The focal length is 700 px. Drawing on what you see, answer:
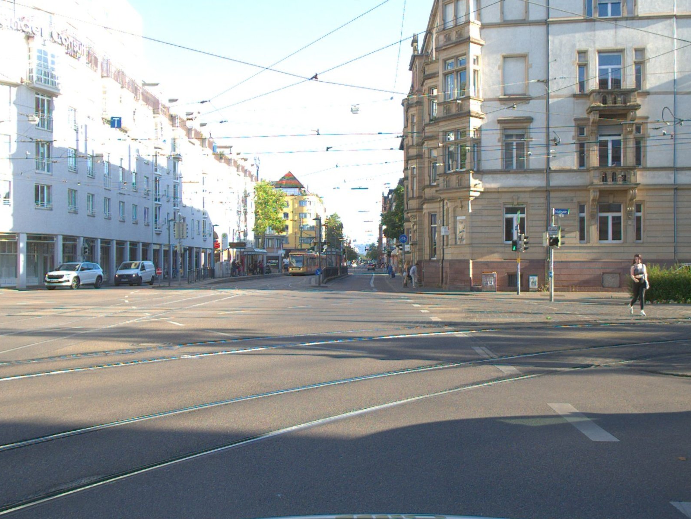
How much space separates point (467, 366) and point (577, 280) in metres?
29.8

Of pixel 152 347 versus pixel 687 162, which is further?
pixel 687 162

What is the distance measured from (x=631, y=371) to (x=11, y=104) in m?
44.5

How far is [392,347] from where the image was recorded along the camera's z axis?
1222cm

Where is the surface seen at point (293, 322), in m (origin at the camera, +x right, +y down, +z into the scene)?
(-1.27, 1.48, 17.23)

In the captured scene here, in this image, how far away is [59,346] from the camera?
1283cm

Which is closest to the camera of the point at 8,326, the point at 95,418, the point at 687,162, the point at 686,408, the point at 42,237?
the point at 95,418

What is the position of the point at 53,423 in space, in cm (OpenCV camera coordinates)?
(-278, 149, 668)

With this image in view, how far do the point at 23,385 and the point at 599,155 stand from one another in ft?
133

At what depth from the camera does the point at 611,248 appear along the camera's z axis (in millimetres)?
37707

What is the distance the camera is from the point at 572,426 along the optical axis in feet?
21.7

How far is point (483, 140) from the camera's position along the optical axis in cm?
3895

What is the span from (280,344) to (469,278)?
2713 cm

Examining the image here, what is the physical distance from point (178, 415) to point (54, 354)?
565 centimetres

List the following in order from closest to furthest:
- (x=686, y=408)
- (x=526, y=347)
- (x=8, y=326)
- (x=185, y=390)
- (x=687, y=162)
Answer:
(x=686, y=408) < (x=185, y=390) < (x=526, y=347) < (x=8, y=326) < (x=687, y=162)

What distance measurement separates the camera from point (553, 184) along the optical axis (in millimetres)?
38223

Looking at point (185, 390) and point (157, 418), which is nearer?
point (157, 418)

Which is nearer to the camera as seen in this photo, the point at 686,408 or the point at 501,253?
the point at 686,408

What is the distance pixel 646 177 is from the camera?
3742cm

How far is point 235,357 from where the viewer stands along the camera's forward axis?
11.2 meters

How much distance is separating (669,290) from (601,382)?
21363mm

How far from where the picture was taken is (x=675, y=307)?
75.4 ft

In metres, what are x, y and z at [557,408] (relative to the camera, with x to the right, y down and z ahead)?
(2.24, 1.49, 7.32)
